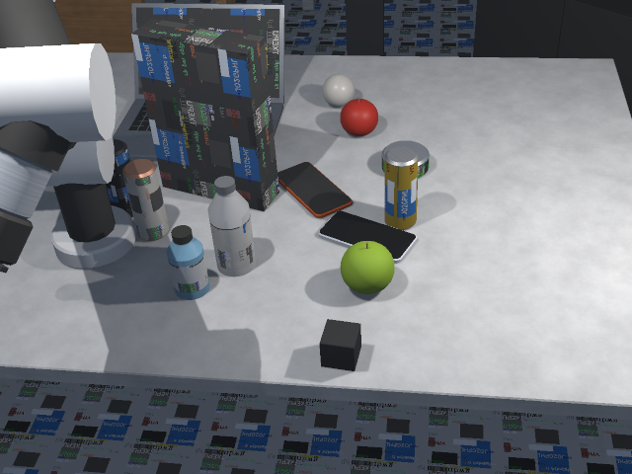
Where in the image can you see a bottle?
(231, 229)

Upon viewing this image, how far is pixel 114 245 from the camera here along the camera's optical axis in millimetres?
1338

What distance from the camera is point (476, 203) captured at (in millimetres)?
1426

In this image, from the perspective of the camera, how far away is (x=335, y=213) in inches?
55.59

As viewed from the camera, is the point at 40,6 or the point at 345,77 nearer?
the point at 40,6

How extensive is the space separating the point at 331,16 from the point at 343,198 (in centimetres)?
242.0

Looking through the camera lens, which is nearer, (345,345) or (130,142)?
(345,345)

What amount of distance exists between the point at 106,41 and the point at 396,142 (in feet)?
6.573

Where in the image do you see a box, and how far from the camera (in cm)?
(208, 109), 135.0 cm

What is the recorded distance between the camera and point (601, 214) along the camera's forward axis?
1386 mm

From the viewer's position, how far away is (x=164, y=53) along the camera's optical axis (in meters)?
1.319

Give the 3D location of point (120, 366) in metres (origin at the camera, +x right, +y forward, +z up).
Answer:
(-0.274, 1.178, -0.183)

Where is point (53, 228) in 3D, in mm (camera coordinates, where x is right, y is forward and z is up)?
(-432, 1380, 14)

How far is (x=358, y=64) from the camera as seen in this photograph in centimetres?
183.5

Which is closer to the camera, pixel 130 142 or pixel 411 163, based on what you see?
pixel 411 163

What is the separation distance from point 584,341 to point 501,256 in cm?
20.5

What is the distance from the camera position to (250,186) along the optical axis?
1415 millimetres

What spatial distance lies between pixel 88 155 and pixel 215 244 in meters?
0.230

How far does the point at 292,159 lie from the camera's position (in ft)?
5.119
